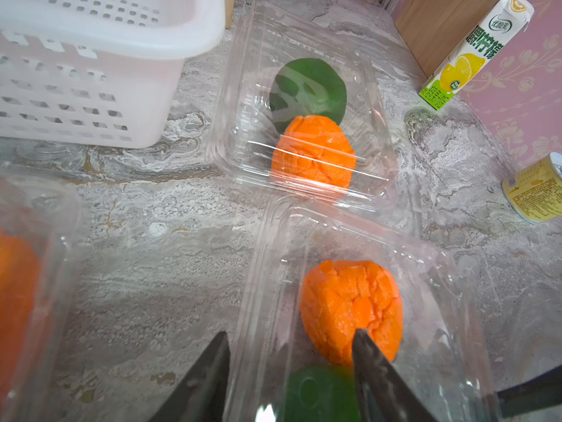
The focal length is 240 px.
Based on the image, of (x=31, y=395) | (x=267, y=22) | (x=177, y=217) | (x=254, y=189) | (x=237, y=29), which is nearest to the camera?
(x=31, y=395)

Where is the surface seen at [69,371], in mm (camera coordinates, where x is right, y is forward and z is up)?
(-104, 123, -74)

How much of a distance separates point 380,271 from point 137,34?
0.160 m

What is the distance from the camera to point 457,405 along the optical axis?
176 mm

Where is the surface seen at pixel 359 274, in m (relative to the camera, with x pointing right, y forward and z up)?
(0.047, 0.140, -0.035)

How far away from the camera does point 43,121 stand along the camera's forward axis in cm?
13.9

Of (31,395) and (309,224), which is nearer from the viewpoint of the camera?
(31,395)

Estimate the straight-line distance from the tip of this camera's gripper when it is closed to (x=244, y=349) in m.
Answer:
0.067

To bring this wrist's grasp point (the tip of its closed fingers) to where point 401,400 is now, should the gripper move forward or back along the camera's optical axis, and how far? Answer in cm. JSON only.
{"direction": "back", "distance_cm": 3.5}

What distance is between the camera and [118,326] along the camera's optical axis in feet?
0.447

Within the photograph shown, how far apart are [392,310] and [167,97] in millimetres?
175

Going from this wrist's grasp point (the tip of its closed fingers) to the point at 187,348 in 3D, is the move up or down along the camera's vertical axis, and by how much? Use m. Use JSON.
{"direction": "down", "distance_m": 0.026}

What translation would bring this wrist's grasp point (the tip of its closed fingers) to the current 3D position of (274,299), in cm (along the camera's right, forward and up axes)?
(-0.9, 7.2, -0.9)

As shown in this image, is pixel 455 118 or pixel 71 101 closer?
pixel 71 101

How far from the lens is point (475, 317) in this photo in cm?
21.9

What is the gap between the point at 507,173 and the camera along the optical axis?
0.373 m

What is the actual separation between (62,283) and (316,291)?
0.463 ft

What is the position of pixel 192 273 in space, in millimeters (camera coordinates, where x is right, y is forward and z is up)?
(-58, 159, -39)

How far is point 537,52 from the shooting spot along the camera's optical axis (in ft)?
1.312

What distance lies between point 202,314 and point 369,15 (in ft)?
1.978

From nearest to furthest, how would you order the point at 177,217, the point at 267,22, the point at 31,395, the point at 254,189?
the point at 31,395 → the point at 177,217 → the point at 254,189 → the point at 267,22

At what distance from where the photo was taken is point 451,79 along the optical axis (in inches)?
13.75

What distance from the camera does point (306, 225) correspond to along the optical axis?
8.00 inches

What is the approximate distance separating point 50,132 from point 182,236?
0.320 feet

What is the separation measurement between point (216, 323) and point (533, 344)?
1.017 feet

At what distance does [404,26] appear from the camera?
0.485 meters
